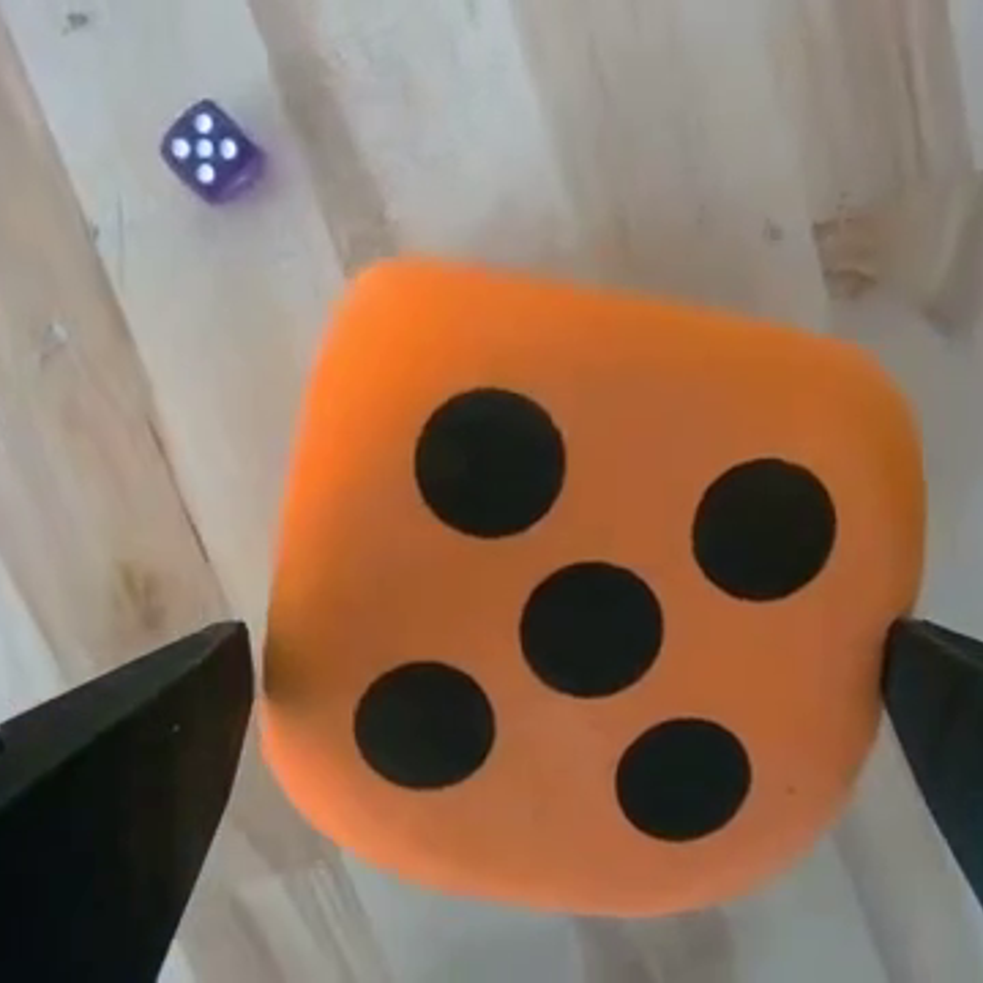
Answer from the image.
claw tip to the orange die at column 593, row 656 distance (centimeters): 1
